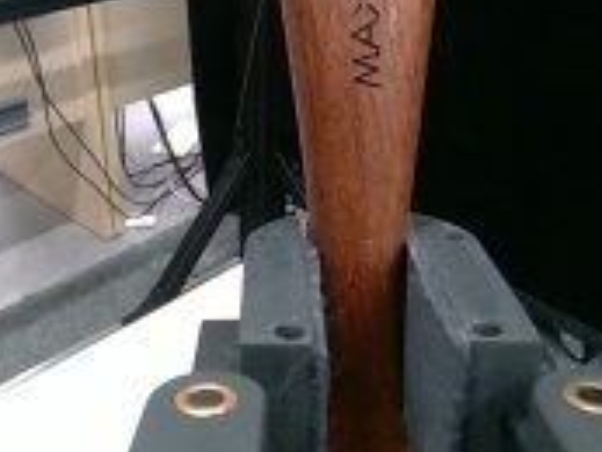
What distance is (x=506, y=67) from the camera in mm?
872

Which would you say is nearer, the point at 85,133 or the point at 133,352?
the point at 133,352

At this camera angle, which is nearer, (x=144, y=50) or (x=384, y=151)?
(x=384, y=151)

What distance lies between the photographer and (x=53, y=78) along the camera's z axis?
5.051 feet

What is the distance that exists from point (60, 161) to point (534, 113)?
122.4 cm

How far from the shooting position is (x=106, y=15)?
5.133 ft

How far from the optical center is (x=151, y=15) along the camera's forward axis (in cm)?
165.6

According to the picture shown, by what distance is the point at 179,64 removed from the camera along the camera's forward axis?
176.1 centimetres

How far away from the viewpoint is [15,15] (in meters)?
1.080

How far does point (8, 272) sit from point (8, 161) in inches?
16.97

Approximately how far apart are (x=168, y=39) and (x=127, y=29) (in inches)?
4.77

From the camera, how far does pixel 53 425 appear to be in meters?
0.511

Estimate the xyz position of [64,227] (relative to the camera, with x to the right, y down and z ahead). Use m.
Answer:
(-0.578, 0.005, 1.825)

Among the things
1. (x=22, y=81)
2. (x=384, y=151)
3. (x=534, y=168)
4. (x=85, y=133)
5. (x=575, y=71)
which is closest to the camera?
(x=384, y=151)

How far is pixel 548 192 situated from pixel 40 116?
1072mm

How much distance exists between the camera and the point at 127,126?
2022 millimetres

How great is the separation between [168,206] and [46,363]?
2.017 ft

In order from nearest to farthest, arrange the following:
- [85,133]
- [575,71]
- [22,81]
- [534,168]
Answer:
1. [575,71]
2. [534,168]
3. [22,81]
4. [85,133]

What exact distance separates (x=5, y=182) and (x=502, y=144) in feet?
4.934

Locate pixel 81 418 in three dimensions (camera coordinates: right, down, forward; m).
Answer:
(-0.153, 0.134, 0.518)

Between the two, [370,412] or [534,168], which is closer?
[370,412]

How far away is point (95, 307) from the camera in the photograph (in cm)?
157.1

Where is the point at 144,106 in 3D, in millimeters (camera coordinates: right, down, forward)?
(-436, -333, 2092)
